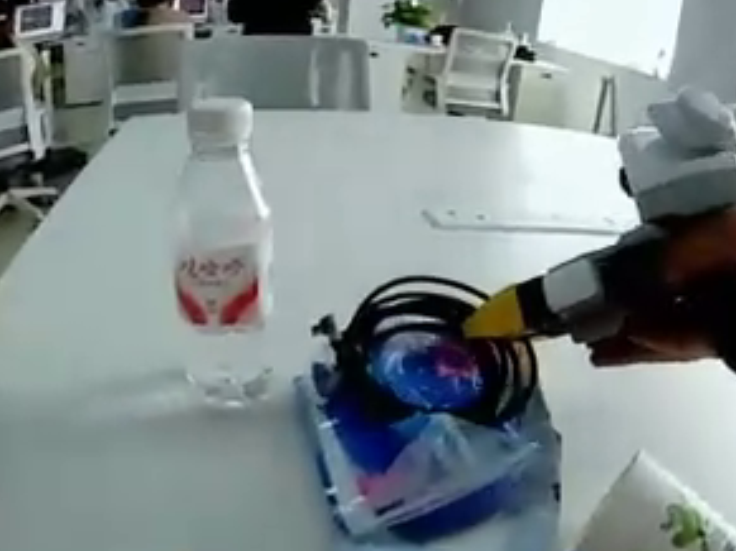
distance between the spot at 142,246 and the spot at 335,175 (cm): 29
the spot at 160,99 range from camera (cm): 215
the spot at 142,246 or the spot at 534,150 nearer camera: spot at 142,246
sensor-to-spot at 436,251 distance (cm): 52
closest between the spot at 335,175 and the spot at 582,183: spot at 335,175
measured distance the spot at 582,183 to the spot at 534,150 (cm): 18
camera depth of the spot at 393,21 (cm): 352
